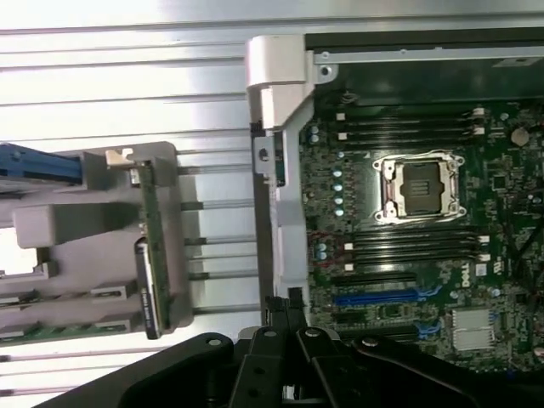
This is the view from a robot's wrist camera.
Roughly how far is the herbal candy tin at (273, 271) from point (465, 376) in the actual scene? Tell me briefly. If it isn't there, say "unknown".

unknown

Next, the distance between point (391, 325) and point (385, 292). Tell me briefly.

Looks like 3.8 centimetres.

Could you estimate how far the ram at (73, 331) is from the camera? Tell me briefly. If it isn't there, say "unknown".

35.1 centimetres.

